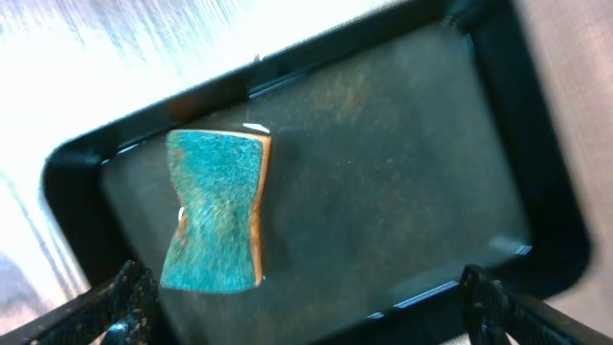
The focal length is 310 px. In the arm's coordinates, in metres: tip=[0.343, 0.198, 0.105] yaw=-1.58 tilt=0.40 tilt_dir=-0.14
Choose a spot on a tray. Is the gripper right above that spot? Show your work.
Tray: pixel (418, 186)
Going straight down, the gripper lands at: (296, 213)
Gap right in the picture ≈ 0.084 m
Gap up in the picture ≈ 0.019 m
Picture right, in the arm's axes = (cos(yaw), sin(yaw)) = (cos(-1.58), sin(-1.58)) = (-0.009, -1.000)
Picture up, in the arm's axes = (-sin(yaw), cos(yaw)) = (1.000, -0.009)
Move = gap right × picture right + gap up × picture up = 0.084 × (-0.009, -1.000) + 0.019 × (1.000, -0.009) = (0.018, -0.084) m
Target = tip + move = (0.343, 0.198) + (0.018, -0.084) = (0.361, 0.114) m
Length of the move = √(0.018² + (-0.084)²) = 0.086 m
Lined up (within 0.02 m)? 0.086 ≥ 0.02, so no
